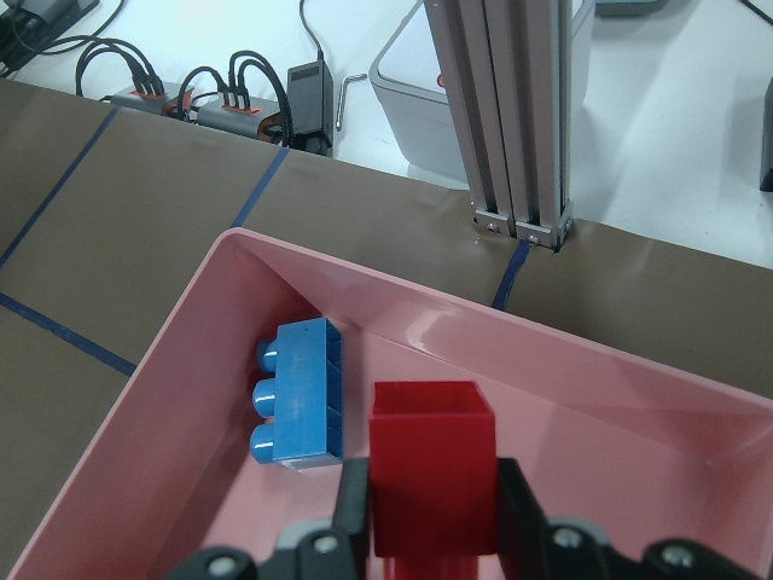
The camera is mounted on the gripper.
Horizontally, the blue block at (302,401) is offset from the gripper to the left.
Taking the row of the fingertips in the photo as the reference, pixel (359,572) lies below it.
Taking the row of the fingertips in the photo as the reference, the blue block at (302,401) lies above it.
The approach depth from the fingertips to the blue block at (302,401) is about 205 mm.
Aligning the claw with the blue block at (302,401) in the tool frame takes 69 mm to the left and 38 mm down.
